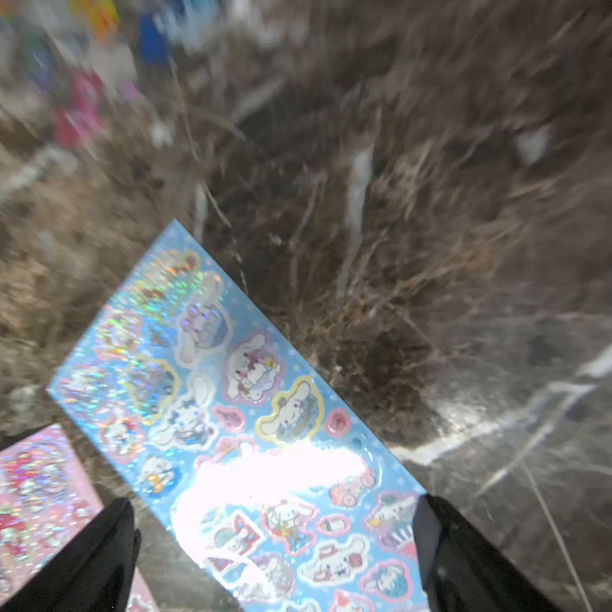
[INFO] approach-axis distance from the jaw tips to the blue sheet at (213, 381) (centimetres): 4
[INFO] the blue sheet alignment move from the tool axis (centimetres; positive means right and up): (-2, 1)
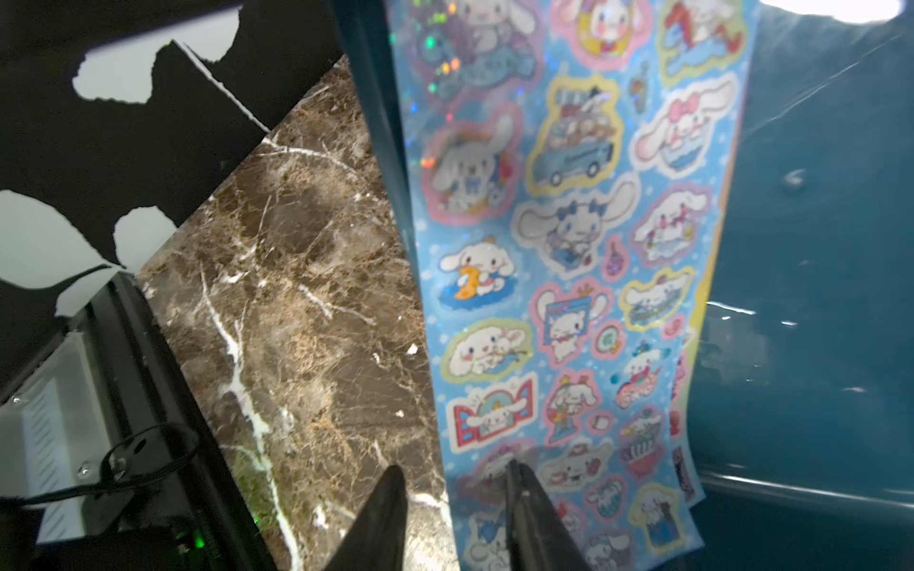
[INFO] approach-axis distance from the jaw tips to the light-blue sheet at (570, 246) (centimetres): 1
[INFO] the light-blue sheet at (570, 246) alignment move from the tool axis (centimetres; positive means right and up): (3, 6)
